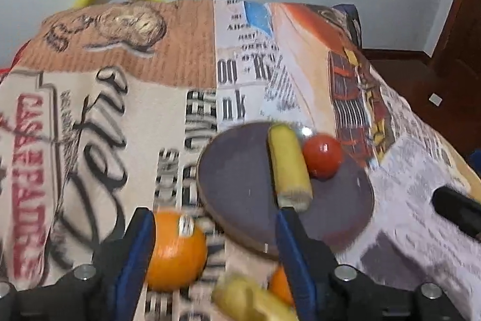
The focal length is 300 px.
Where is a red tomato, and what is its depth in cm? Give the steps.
Location: (323, 155)
Edge pixels: (316, 134), (331, 177)
Size in pixels = sqrt((331 - 316)^2 + (177 - 134)^2) = 46 px
True size ≈ 5.1 cm
Depth = focal length * true size / size in pixels = 300 * 5.1 / 46 = 33.3 cm
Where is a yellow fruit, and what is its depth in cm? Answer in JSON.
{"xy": [179, 256], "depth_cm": 21.4}
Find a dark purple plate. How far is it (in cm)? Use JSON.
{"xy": [236, 192], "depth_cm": 30.1}
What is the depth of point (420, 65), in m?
1.824
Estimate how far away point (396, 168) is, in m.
0.342
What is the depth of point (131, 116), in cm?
37.3
